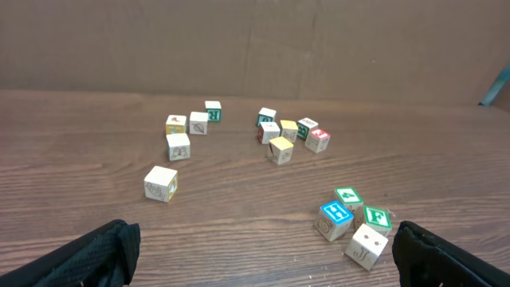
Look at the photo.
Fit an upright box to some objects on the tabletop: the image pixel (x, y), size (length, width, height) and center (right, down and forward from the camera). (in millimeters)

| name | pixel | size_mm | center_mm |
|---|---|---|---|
| white letter block | [333, 220] | [33, 30, 31] | [94, 96, 312] |
| white letter block | [161, 183] | [31, 28, 32] | [-116, 53, 323] |

